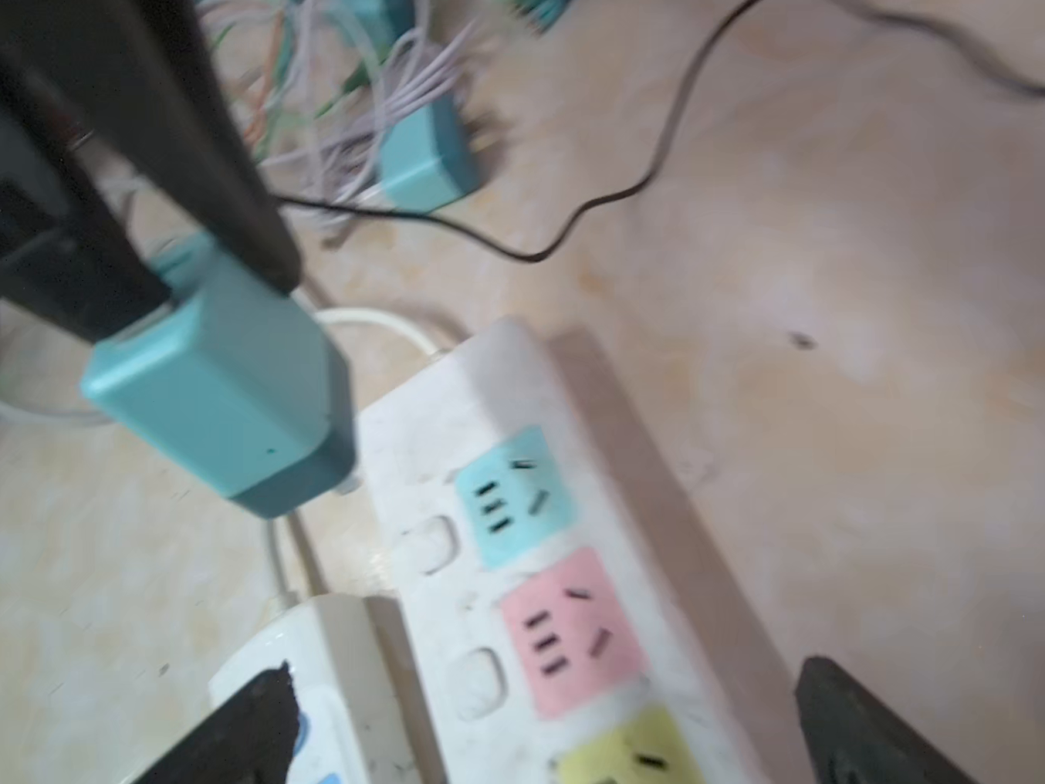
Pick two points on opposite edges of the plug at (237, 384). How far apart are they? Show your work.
Actual span ~ 3.9 cm
Edges: (180, 466), (297, 301)
Span in the image = sqrt((297 - 180)**2 + (466 - 301)**2) = 202 px
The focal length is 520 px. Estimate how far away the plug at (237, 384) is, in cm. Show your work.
Distance from the camera = focal length * actual span / span in the image = 520 * 3.9 / 202 = 10.0 cm
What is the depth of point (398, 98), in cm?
29.3
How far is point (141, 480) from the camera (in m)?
0.276
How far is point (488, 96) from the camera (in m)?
0.286
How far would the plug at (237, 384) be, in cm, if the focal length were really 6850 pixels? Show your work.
Distance from the camera = focal length * actual span / span in the image = 6850 * 3.9 / 202 = 132.3 cm
